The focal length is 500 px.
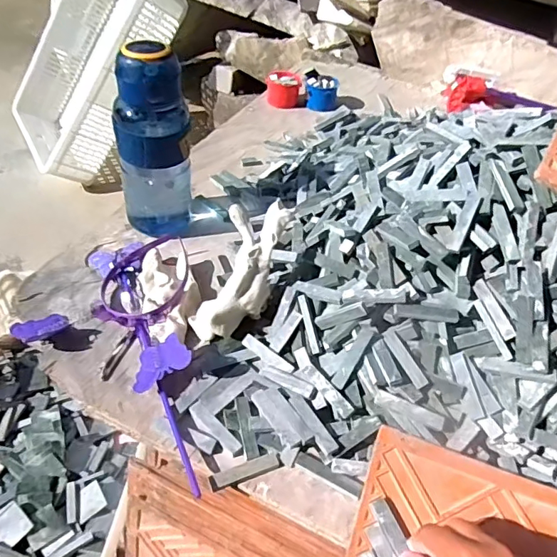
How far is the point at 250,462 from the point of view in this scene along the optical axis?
0.452 metres

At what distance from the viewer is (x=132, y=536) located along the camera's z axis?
0.633 metres

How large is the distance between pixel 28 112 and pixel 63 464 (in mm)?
987

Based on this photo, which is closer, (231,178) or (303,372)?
(303,372)

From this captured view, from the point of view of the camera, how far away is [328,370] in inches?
19.14

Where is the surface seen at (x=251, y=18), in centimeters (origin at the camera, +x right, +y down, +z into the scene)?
(-6.7, -63.9, 123.3)

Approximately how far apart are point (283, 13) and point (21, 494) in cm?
113.9

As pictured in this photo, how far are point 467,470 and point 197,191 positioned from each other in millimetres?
495

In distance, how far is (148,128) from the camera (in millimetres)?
545

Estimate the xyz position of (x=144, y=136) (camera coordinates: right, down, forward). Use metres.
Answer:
(-0.144, -0.153, 0.540)

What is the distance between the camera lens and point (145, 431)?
462 millimetres

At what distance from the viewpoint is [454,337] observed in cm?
50.3

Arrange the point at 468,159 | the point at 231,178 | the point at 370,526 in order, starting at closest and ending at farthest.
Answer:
the point at 370,526 → the point at 468,159 → the point at 231,178

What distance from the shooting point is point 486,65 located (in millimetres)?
984

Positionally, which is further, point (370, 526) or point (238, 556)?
point (238, 556)

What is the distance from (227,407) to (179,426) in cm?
4.8

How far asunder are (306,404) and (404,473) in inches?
4.08

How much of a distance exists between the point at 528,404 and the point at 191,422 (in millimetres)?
307

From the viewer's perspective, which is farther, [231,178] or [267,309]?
[231,178]

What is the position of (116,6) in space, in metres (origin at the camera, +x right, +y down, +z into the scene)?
(-0.419, -0.704, 1.298)

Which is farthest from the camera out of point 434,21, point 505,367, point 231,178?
point 434,21

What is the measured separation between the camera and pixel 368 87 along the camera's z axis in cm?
100.2

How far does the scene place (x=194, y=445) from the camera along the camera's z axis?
0.457 metres
